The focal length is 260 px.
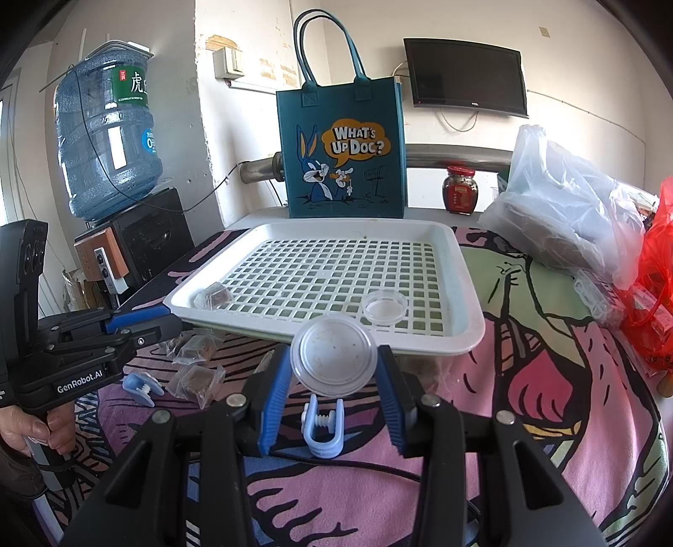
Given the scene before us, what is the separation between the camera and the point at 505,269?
0.29m

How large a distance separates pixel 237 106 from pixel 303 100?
0.838 feet

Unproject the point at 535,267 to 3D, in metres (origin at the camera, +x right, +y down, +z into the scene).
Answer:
(0.285, -0.024, 0.282)

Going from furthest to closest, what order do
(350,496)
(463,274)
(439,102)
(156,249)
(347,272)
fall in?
(439,102) → (156,249) → (347,272) → (463,274) → (350,496)

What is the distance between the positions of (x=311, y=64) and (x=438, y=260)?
1362 mm

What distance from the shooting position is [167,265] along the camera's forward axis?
0.50 meters

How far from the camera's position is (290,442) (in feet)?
0.48

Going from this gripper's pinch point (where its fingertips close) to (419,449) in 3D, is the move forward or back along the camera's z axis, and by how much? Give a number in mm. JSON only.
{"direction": "back", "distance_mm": 65}

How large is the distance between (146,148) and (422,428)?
63.6 centimetres

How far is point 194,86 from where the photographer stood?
406mm

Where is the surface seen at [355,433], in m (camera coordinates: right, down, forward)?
(0.014, 0.098, 0.149)

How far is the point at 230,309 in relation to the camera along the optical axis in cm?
26.6

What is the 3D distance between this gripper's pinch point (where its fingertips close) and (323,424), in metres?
0.05

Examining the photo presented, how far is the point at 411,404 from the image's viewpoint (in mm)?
73

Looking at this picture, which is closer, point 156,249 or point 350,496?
point 350,496

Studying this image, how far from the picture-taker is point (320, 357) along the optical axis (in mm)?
121

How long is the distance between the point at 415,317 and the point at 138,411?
270 mm

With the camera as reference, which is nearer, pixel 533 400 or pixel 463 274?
pixel 533 400

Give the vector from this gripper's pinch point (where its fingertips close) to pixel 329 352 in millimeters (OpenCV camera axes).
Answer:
(-3, -4, -9)

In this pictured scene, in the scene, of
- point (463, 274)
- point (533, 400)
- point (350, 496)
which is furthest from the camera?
point (463, 274)

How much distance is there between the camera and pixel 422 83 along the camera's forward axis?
1.08 metres

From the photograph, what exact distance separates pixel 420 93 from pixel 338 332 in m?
1.58

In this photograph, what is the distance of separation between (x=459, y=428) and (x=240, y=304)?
25.2 cm

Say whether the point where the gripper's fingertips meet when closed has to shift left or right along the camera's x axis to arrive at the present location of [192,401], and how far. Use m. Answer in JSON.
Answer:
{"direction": "left", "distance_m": 0.117}

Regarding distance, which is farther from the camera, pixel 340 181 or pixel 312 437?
pixel 340 181

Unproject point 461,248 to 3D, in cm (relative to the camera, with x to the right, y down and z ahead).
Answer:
(19.2, -5.3, 35.0)

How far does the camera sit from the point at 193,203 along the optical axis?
573 millimetres
